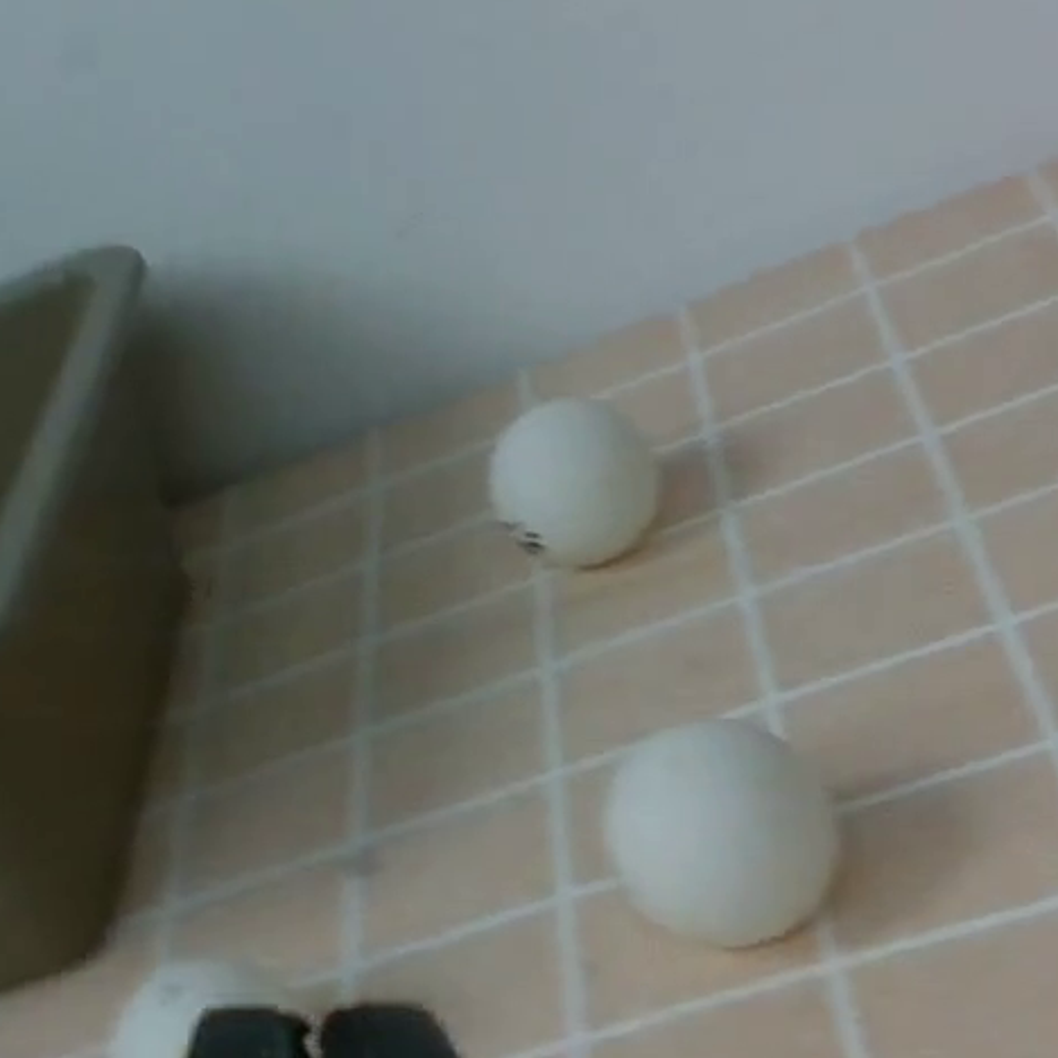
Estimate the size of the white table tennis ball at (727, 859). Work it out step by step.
Real size ≈ 3.9 cm
Edges: (697, 723), (746, 944)
Apparent size = √((746 − 697)² + (944 − 723)²) = 226 px
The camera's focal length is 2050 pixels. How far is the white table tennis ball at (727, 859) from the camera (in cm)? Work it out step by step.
Distance from the camera = focal length × real size ÷ apparent size = 2050 × 3.9 ÷ 226 = 35.4 cm
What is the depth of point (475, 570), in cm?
52.2
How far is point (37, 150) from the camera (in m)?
0.592
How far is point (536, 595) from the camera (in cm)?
49.7
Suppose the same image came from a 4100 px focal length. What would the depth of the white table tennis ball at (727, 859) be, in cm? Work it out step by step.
Distance from the camera = focal length × real size ÷ apparent size = 4100 × 3.9 ÷ 226 = 70.8 cm
